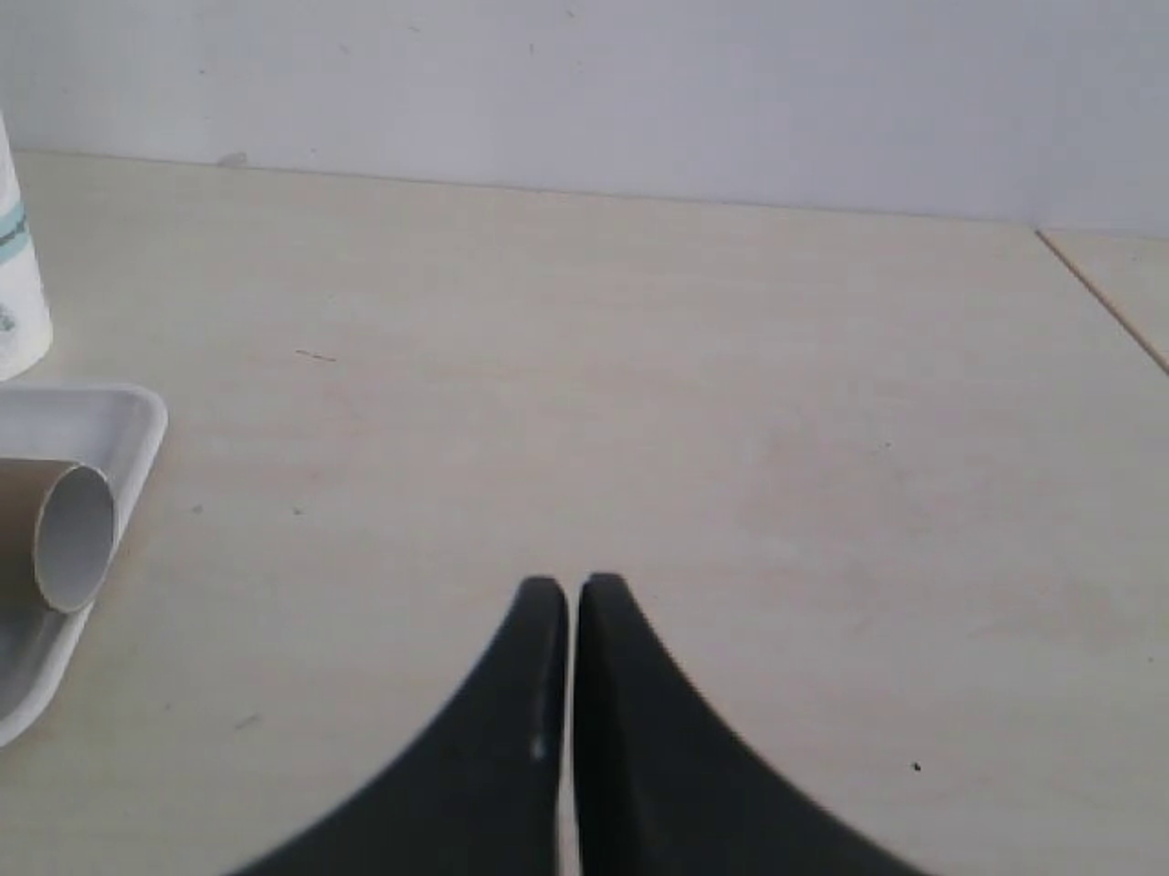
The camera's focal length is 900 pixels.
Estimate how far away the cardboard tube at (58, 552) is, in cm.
31.2
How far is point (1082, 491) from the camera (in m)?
0.426
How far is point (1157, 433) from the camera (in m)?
0.472
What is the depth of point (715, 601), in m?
0.351
